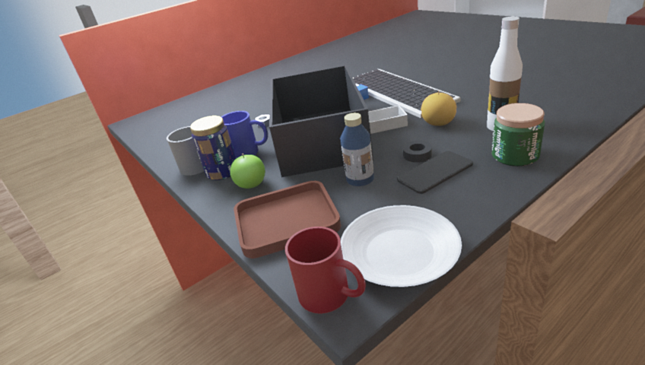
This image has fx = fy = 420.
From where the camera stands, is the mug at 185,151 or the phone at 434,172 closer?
the phone
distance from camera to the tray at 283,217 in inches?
30.3 in
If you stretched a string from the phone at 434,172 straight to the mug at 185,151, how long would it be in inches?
21.3 in
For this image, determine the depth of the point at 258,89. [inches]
54.7 in
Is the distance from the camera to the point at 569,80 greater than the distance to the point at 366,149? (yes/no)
yes
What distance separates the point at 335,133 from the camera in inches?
33.5 in
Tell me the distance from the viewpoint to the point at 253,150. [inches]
39.1 in
